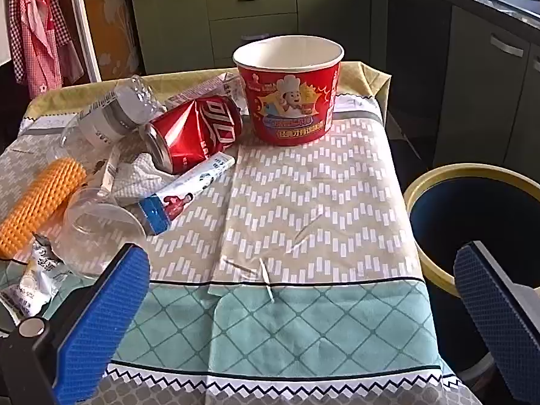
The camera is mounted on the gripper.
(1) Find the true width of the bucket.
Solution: 11.4 cm.
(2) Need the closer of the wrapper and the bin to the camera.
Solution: The wrapper.
